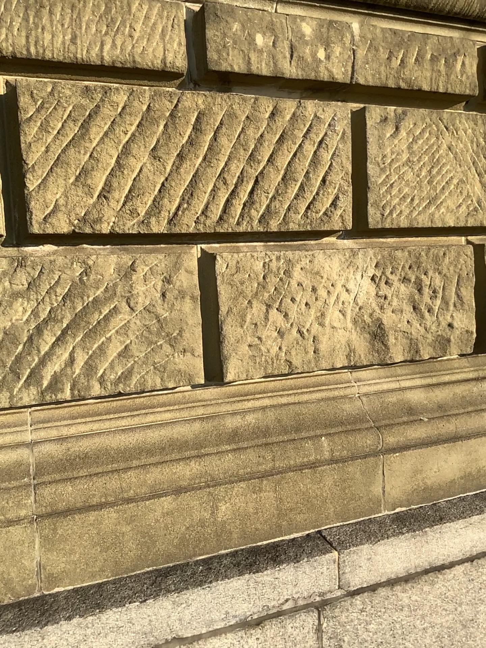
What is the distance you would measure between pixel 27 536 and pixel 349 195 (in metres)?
1.53

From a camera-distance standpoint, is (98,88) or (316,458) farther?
(316,458)

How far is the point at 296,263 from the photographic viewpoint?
1900 mm

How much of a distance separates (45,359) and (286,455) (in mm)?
840

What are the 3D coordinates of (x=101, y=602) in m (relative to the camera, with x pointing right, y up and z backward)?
(-0.40, -0.81, -1.51)

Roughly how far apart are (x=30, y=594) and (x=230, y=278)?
112cm

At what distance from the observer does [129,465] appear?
5.48 feet

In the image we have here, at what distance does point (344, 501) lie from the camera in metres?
1.90

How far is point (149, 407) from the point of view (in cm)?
181

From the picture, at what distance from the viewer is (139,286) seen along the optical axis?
1697 mm

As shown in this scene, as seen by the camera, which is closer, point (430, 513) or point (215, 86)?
point (215, 86)

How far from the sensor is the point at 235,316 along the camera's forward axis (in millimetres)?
1826

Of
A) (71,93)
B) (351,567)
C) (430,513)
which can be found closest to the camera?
(71,93)

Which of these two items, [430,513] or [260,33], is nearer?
[260,33]

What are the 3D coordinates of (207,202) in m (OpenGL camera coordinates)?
(-0.11, 0.37, -1.76)

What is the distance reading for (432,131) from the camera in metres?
2.07

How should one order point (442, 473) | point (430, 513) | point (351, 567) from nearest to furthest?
point (351, 567) → point (430, 513) → point (442, 473)

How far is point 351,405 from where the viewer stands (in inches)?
79.6

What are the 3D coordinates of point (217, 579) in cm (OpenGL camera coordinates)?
(-7, -78, -159)

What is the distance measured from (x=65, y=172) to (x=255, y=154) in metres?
0.62

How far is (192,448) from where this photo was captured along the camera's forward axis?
1761 millimetres

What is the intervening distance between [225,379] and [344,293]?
543 mm

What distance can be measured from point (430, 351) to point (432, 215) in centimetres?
54
